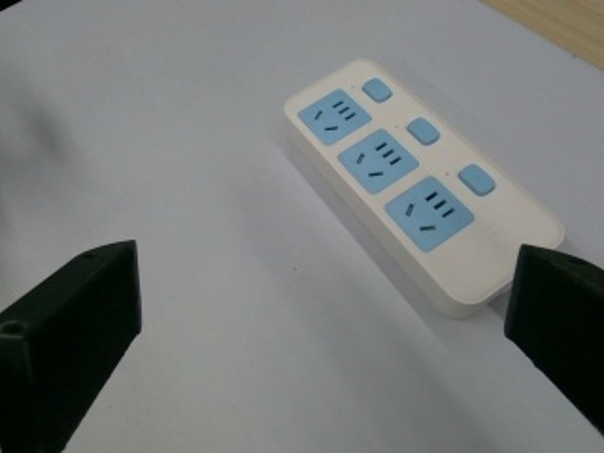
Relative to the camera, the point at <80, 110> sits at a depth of 0.326 meters.
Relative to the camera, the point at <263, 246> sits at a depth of 0.252 meters.
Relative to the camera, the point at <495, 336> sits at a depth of 0.213 meters.
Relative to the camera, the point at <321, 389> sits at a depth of 0.211 meters.
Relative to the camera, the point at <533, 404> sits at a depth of 0.198 meters.
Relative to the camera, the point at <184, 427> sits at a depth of 0.210 meters.
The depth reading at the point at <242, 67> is 0.325 meters.
